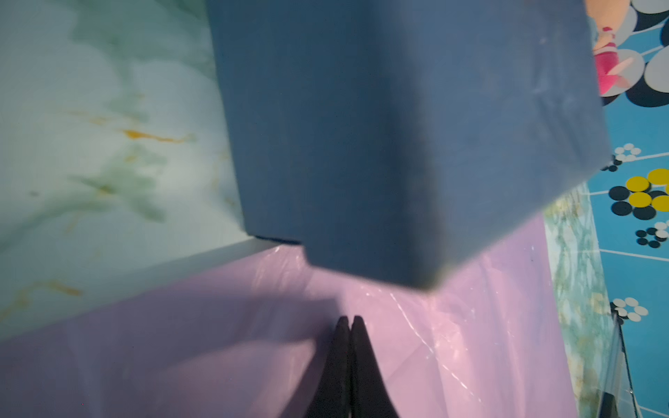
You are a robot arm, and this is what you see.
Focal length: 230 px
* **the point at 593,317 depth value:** 36.7 cm
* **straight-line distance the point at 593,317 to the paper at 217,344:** 53.4 cm
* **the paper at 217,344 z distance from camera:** 7.2 cm
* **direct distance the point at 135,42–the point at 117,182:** 3.8 cm
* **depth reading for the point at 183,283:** 6.9 cm
